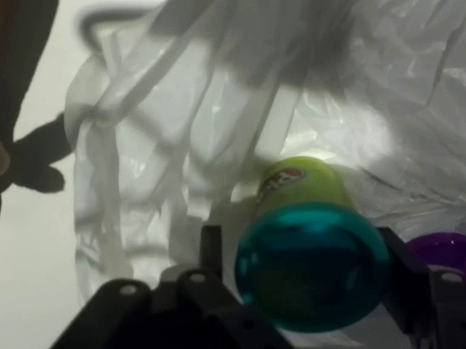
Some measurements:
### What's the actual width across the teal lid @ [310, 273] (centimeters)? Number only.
4.8

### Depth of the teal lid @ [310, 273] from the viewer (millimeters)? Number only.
142

